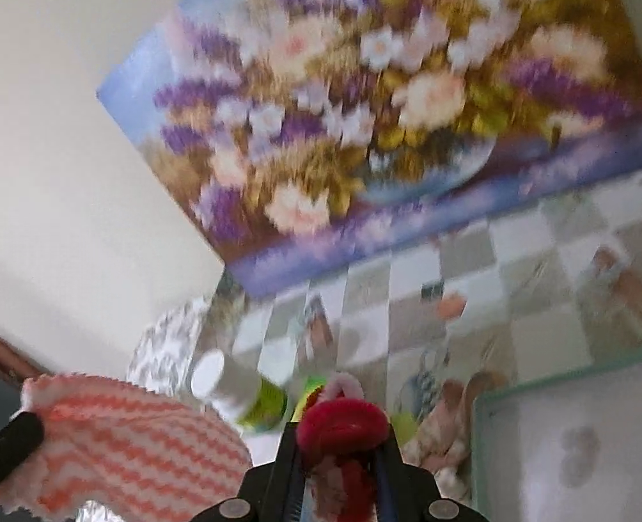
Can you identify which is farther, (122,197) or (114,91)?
(122,197)

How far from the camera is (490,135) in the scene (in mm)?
367

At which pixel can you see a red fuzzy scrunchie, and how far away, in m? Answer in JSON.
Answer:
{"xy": [343, 424], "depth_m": 0.099}

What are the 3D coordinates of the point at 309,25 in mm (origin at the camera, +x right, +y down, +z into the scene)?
(-14, -246, 356)

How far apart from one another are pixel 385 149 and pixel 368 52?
0.356 ft

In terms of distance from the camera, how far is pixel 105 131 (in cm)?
52.5

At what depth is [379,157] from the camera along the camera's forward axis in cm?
41.7

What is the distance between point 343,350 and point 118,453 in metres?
0.281

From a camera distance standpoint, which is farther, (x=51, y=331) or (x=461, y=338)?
(x=51, y=331)

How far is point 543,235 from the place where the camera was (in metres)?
0.348

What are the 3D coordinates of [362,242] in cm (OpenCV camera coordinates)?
(5.1, -2.4, 48.1)

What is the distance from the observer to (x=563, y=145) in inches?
13.51

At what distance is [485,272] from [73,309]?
38.90 inches

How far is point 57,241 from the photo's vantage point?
0.719m

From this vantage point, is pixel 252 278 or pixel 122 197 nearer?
pixel 252 278

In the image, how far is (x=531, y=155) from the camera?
362mm

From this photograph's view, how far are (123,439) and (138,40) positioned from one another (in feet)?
1.573

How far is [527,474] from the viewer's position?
0.701ft
